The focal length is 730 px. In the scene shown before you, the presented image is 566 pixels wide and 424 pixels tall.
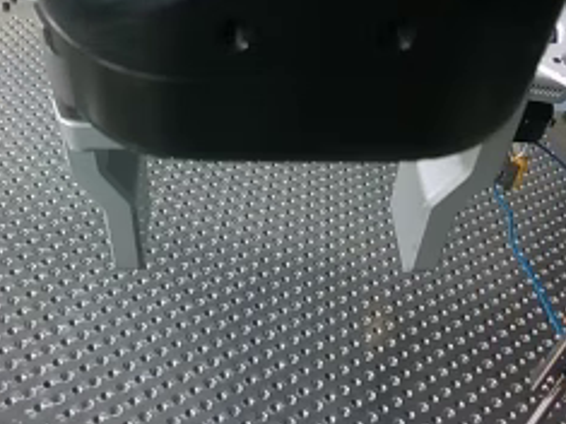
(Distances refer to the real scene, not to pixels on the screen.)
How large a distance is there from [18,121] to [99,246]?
0.213m

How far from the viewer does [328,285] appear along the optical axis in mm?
647

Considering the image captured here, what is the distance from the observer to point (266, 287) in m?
0.627

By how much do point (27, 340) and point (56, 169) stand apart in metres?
0.222

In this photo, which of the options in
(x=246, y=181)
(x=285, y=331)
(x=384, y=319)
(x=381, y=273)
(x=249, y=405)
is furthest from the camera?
(x=246, y=181)

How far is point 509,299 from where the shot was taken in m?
0.689

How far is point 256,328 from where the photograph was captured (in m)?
0.585

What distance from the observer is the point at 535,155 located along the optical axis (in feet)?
3.071

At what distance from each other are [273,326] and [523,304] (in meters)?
0.245

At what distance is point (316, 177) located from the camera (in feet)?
2.573

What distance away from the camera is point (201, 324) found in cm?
57.5

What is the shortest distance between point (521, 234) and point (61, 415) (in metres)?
0.509

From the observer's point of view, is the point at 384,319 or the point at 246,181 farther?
the point at 246,181

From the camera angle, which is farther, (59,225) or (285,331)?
(59,225)

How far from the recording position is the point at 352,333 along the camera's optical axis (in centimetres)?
60.6

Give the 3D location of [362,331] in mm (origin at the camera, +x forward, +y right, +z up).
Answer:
(612, 65, -99)

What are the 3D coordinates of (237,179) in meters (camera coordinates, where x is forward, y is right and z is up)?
(0.748, -0.047, 0.033)

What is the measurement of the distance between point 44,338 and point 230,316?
0.146 metres

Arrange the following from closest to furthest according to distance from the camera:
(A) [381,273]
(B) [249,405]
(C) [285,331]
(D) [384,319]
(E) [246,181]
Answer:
(B) [249,405]
(C) [285,331]
(D) [384,319]
(A) [381,273]
(E) [246,181]

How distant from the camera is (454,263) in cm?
71.4

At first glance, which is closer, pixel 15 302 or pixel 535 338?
pixel 15 302

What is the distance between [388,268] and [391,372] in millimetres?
128

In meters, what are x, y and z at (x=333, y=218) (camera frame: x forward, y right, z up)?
(0.732, 0.050, -0.006)
